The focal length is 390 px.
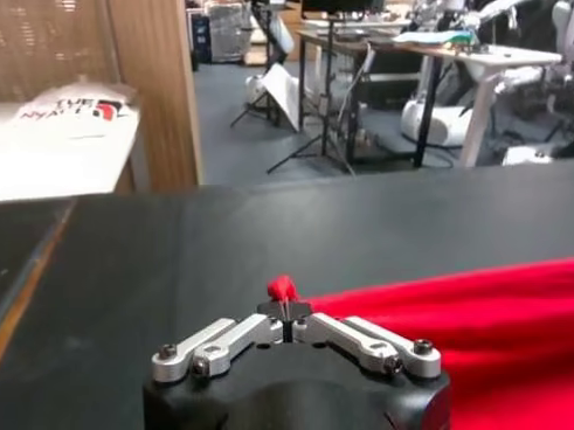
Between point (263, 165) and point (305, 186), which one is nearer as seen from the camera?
point (305, 186)

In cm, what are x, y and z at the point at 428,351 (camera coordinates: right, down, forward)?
(5.9, 5.7, 16.2)

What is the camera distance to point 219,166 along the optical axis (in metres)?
2.615

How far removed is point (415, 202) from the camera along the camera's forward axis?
1.661ft

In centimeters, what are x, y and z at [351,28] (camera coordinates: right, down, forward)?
(47.1, -137.0, 284.4)

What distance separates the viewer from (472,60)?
4.912 feet

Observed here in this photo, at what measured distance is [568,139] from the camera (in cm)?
200.1

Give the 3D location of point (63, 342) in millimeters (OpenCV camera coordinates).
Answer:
(-180, 103, 299)

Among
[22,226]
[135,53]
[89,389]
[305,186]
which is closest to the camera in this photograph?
[89,389]

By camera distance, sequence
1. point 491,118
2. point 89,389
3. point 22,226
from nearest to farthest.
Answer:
point 89,389, point 22,226, point 491,118

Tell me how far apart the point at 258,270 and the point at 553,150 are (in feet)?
7.325

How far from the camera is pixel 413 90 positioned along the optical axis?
3.913 m

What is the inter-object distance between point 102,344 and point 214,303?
0.316ft

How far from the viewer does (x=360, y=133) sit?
3.004 meters

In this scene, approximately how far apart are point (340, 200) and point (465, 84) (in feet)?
9.229

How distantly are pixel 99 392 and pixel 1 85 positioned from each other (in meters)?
1.140

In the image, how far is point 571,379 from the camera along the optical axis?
27.4 centimetres

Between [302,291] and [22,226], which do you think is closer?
[302,291]

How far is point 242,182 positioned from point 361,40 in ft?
3.565

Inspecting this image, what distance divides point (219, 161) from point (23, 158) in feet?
6.812

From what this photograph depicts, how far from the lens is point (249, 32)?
221.36 inches

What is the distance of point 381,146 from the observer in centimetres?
294.2
